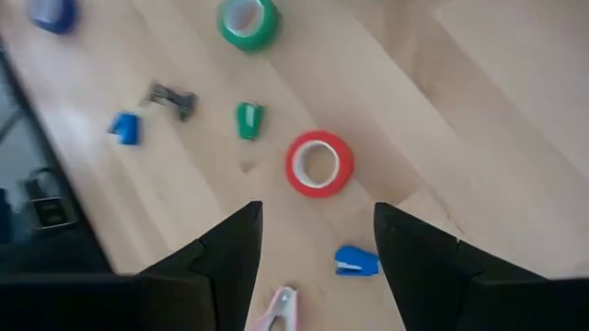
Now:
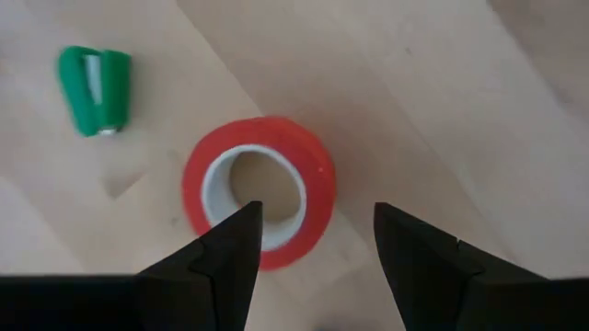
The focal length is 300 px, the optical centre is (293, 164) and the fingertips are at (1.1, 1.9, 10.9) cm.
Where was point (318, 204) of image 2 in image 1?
[344, 170]
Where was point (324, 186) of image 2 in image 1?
[348, 163]
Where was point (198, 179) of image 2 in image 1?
[292, 157]
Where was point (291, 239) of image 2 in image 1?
[329, 184]
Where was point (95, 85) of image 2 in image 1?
[249, 118]
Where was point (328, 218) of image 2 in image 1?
[348, 177]
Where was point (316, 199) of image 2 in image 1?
[342, 165]
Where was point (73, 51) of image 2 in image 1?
[244, 103]
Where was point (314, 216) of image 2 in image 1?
[341, 173]
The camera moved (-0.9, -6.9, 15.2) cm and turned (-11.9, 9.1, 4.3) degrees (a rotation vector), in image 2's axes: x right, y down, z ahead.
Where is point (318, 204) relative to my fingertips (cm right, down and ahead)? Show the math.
Same point in image 1: (344, 170)
Lens distortion: small
Without the rotation = (344, 170) rotated by (11.9, -9.1, -4.3) degrees = (294, 105)
Disparity in y = 105 - 204 = -99 px
Pixels from centre = 105 - 164 = -59 px
Depth = (focal length * move down - pixels from centre * move ahead) / disparity = (300 * (-6.9) - (-59) * 15.2) / (-99) = (-2070 - (-896.8)) / (-99) = -1173.2 / (-99) = 11.9 cm
Right of the camera = (x - centre x) * depth / focal length = (318 - 293) * 11.9 / 300 = 1.0 cm
Down from the camera = (y - centre y) * depth / focal length = (204 - 164) * 11.9 / 300 = 1.6 cm
Offset = (right, down, depth) - fingertips = (1.0, 1.6, 11.9) - (1.1, 1.9, 10.9) = (-0.1, -0.3, 1.0) cm
Between the fingers? maybe
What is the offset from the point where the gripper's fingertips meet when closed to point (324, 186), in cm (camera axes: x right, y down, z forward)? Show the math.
Same point in image 1: (348, 163)
Lens distortion: small
Without the rotation = (348, 163) rotated by (11.9, -9.1, -4.3) degrees = (298, 98)
Disparity in y = 98 - 186 = -88 px
Pixels from centre = 98 - 164 = -66 px
Depth = (focal length * move down - pixels from centre * move ahead) / disparity = (300 * (-6.9) - (-66) * 15.2) / (-88) = (-2070 - (-1003.2)) / (-88) = -1066.8 / (-88) = 12.1 cm
Right of the camera = (x - centre x) * depth / focal length = (324 - 293) * 12.1 / 300 = 1.3 cm
Down from the camera = (y - centre y) * depth / focal length = (186 - 164) * 12.1 / 300 = 0.9 cm
Offset = (right, down, depth) - fingertips = (1.3, 0.9, 12.1) - (1.1, 1.9, 10.9) = (0.2, -1.0, 1.2) cm
Between the fingers? no
